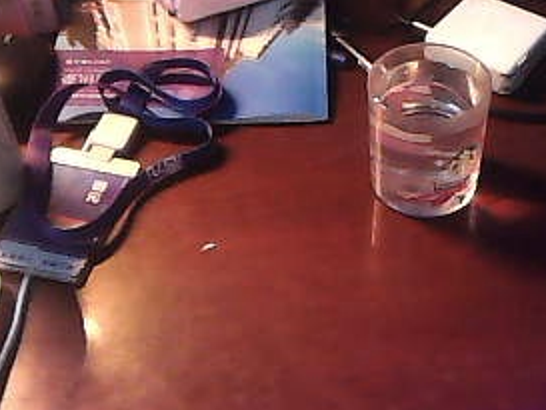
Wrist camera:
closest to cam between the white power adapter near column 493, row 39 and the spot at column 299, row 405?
The spot at column 299, row 405 is closest.
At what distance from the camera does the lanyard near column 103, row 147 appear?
663 millimetres or so.
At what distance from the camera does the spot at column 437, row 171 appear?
Roughly 572 millimetres from the viewpoint.
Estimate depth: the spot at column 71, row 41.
Estimated at 744 millimetres.
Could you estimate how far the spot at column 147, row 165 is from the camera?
About 656 millimetres.
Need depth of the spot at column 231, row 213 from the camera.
I'd say 623 millimetres.
